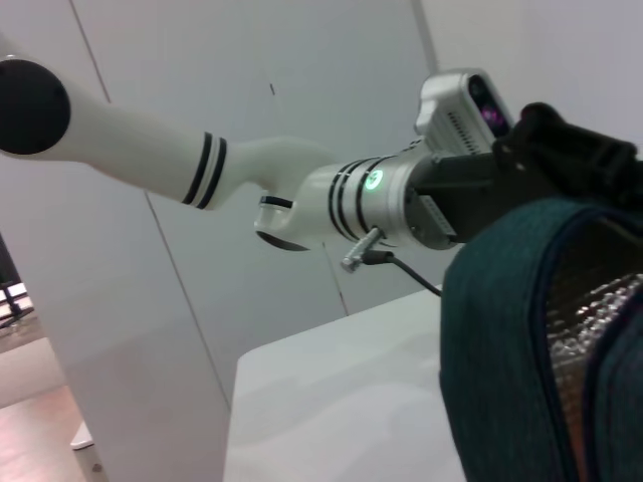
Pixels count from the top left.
The spot at <196, 100> and the spot at <519, 263> differ in depth, and the closer of them is the spot at <519, 263>.
Relative to the camera, the spot at <287, 367> sits at a depth of 66 centimetres.
A straight line from the spot at <287, 367> to the spot at <519, 263> would be 54 centimetres long.
From the look of it, the spot at <151, 422> is 157 centimetres from the camera.
The spot at <151, 422> and the spot at <28, 425> sit about 144 centimetres from each other.
The camera sees the spot at <358, 336> at a depth of 69 centimetres.
The range offset of the spot at <28, 425> beyond the spot at <507, 287> is 253 centimetres.
